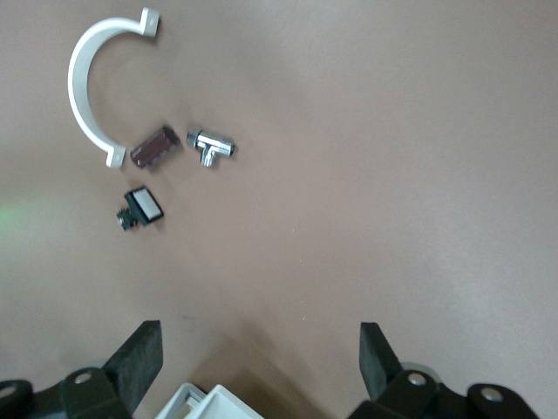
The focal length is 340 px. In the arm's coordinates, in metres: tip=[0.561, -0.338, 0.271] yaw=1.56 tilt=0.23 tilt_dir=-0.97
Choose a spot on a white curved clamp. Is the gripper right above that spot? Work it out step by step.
White curved clamp: pixel (107, 28)
Spot straight below the gripper: (315, 215)
Offset right in the picture ≈ -0.253 m
Offset up in the picture ≈ 0.230 m
Picture right, in the arm's axes = (cos(yaw), sin(yaw)) = (cos(1.56), sin(1.56)) = (0.011, 1.000)
Picture up, in the arm's axes = (-sin(yaw), cos(yaw)) = (-1.000, 0.011)
Move = offset right × picture right + offset up × picture up = -0.253 × (0.011, 1.000) + 0.230 × (-1.000, 0.011) = (-0.233, -0.250) m
New position = tip + move = (0.561, -0.338) + (-0.233, -0.250) = (0.328, -0.588) m
Length of the move = √((-0.233)² + (-0.250)²) = 0.342 m
Lined up (within 0.02 m)? 0.342 ≥ 0.02, so no
